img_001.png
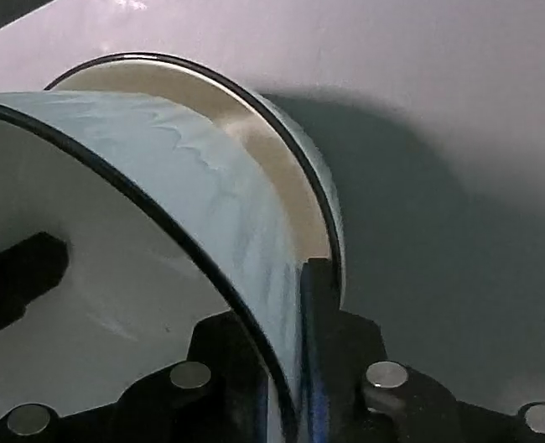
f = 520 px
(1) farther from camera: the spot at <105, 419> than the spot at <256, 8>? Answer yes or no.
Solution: no
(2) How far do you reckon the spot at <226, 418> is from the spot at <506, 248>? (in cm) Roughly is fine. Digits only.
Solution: 12
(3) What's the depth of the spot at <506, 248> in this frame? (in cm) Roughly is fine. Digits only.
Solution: 16
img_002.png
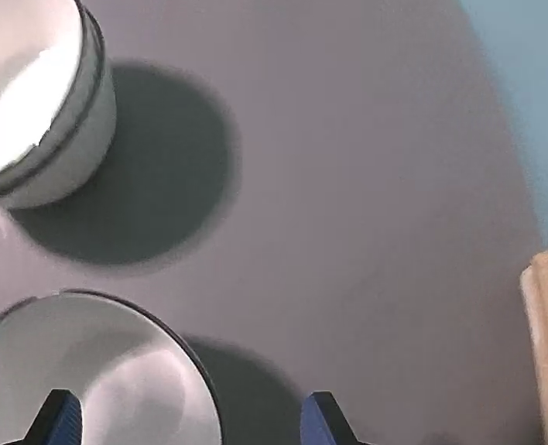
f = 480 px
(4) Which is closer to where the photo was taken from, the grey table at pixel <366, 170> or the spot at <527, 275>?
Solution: spot at <527, 275>
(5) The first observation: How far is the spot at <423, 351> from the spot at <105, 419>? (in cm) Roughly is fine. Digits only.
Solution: 13
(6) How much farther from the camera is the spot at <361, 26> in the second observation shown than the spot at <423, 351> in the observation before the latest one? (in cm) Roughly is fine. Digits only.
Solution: 7
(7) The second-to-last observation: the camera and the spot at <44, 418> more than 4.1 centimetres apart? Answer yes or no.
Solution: yes
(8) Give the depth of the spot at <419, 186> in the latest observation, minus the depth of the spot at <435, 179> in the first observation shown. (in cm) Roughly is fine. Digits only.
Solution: 7
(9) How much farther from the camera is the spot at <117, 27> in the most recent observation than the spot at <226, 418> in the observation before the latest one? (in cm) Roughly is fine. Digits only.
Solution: 18
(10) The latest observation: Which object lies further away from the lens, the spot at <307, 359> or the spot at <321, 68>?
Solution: spot at <321, 68>
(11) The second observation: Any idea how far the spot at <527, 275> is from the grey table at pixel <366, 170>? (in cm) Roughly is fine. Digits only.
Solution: 9
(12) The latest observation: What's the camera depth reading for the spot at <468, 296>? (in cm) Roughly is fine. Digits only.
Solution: 22
